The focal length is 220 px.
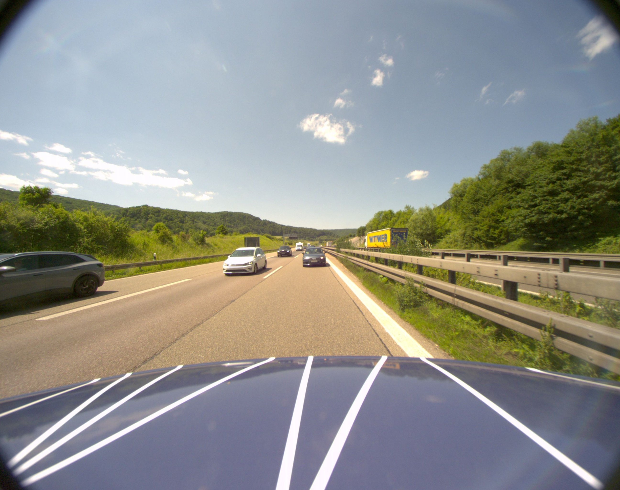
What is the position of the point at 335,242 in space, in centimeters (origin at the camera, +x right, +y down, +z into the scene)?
(251, -56, 2231)

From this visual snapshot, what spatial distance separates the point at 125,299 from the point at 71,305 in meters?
1.38

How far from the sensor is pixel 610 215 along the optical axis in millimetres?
19530

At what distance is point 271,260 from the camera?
24925 mm

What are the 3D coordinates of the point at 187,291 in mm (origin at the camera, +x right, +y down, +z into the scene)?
(-5043, 1764, 8844)

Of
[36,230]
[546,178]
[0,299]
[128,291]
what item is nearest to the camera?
[0,299]

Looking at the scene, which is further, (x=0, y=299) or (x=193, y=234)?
(x=193, y=234)

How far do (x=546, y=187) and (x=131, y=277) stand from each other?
3615 cm

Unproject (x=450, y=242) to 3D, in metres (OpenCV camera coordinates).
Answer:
(24.87, -0.79, 38.81)

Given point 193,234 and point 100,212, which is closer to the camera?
point 100,212

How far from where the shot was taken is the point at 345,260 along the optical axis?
14.5 metres

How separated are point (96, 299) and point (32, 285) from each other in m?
1.85

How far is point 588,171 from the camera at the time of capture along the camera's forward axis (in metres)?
18.7

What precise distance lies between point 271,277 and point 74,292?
7304 millimetres

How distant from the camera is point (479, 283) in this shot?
3.30 m

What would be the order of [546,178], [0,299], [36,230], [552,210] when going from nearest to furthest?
[0,299], [36,230], [552,210], [546,178]

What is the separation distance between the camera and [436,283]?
18.5ft

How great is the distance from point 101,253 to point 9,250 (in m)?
4.63

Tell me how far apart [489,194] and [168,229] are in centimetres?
4600

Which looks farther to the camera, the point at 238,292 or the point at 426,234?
the point at 426,234

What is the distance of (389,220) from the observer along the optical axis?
7529cm

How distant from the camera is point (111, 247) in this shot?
58.0 feet

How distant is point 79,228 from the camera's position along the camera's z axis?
16120mm
